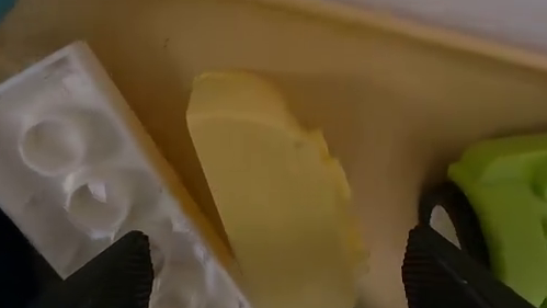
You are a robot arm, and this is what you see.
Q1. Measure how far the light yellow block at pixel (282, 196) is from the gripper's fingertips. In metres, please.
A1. 0.017 m

